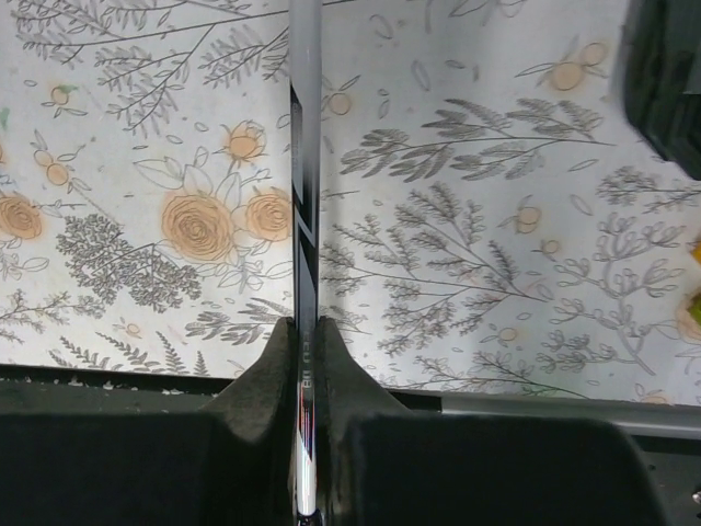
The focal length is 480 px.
The spot at pixel (x=88, y=92) and the spot at pixel (x=664, y=365): which of them is farther from the lens?
The spot at pixel (x=664, y=365), I'd say.
Give me the range from the camera to the spot at pixel (x=390, y=320). In centimetres, please.
I'd say 26cm.
Camera distance of the spot at pixel (x=510, y=236) in centimetres?
It's roughly 23cm from the lens.
